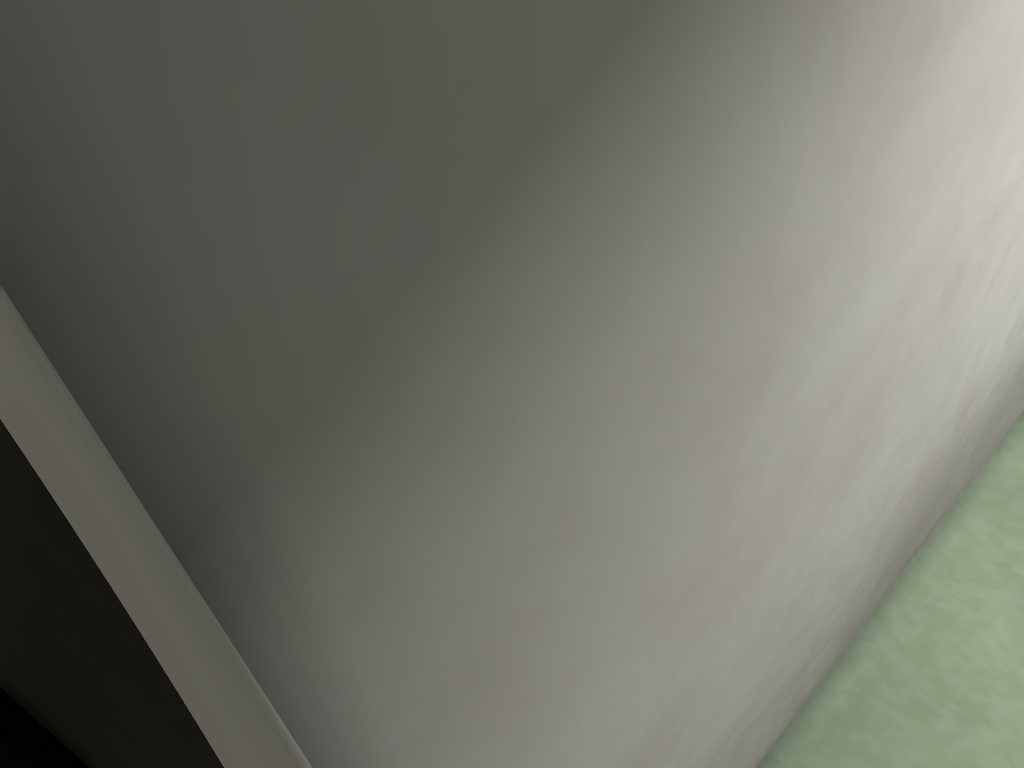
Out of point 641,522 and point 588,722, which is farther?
point 588,722

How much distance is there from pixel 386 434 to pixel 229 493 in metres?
0.065

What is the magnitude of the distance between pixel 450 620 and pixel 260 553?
0.143 m

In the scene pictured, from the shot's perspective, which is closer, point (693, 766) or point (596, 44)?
point (596, 44)

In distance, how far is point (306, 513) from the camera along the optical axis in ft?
0.875

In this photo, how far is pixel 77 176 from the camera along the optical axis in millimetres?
169

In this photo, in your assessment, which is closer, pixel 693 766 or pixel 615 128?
pixel 615 128

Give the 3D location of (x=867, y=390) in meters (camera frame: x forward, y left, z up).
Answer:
(0.757, -0.402, -0.007)

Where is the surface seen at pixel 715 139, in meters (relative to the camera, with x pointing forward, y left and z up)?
(0.351, -0.107, 0.128)

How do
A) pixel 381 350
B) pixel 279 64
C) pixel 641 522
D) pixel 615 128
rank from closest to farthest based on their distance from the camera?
pixel 279 64 → pixel 381 350 → pixel 615 128 → pixel 641 522

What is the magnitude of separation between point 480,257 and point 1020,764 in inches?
65.80

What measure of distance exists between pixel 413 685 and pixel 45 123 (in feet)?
1.041

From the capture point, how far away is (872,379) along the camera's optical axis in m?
0.752

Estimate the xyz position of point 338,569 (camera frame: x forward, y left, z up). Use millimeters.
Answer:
(292, 76, -81)

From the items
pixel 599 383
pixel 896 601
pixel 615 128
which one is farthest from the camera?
pixel 896 601

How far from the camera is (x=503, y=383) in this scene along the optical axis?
316 millimetres

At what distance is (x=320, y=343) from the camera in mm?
238

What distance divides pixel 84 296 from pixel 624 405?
0.289 m

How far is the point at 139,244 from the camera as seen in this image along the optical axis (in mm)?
185

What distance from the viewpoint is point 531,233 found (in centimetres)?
28.7

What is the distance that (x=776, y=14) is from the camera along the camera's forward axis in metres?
0.342

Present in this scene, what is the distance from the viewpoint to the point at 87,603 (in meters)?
0.219

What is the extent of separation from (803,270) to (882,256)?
161 mm
